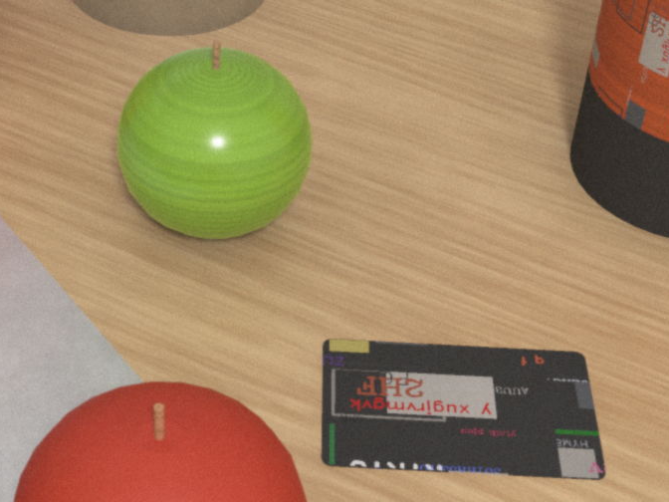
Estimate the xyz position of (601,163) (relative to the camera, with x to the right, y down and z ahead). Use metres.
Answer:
(0.097, -0.032, 0.527)

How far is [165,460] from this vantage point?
1.107 ft

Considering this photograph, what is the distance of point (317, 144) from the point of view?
1.811 ft

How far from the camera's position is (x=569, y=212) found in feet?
1.742

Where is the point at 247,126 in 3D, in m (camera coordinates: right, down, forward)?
(-0.028, -0.040, 0.466)

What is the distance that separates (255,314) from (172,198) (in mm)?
47

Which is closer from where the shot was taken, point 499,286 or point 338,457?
point 338,457

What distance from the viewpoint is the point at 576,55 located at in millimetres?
613

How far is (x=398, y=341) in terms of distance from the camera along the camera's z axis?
0.473m

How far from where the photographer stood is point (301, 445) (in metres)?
0.436

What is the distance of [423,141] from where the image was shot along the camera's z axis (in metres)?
0.558

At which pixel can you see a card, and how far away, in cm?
[459, 409], 45.0 cm

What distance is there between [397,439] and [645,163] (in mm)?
145

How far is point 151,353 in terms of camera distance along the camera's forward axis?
461mm

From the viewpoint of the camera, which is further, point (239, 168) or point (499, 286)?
point (499, 286)

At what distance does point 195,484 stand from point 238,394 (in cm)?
11.5

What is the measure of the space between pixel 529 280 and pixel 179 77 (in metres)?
0.139
